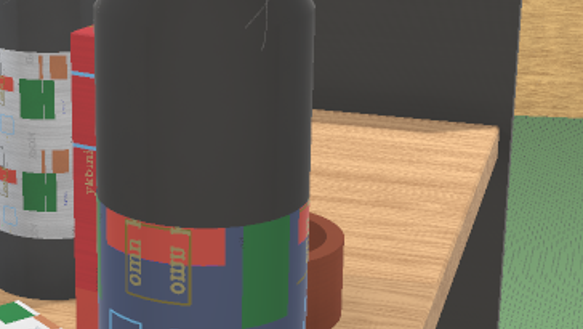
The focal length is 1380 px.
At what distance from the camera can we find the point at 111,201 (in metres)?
0.543

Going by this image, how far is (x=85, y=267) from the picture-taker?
66.0 centimetres

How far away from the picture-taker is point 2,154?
2.678 ft

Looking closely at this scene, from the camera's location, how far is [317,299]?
79.5cm

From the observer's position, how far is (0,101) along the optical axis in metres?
0.806

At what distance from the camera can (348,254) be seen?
0.923 m

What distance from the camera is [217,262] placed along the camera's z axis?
0.533 m

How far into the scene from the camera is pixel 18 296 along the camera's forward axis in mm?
840

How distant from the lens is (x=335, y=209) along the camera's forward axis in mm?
1004
